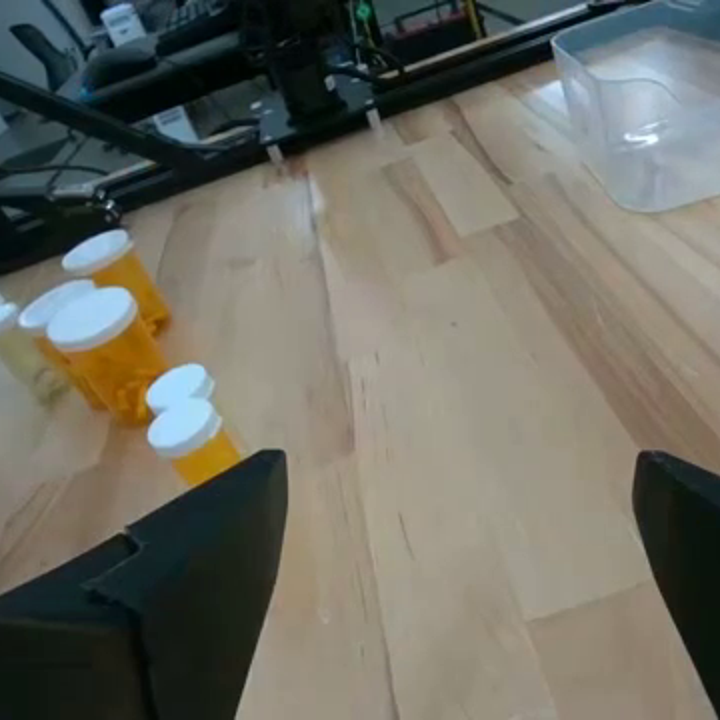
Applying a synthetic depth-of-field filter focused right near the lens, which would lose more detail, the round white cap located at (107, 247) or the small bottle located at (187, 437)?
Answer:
the round white cap
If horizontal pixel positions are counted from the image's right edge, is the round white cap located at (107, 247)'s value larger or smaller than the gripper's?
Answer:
larger
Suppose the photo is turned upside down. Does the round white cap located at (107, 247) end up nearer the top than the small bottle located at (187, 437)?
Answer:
no
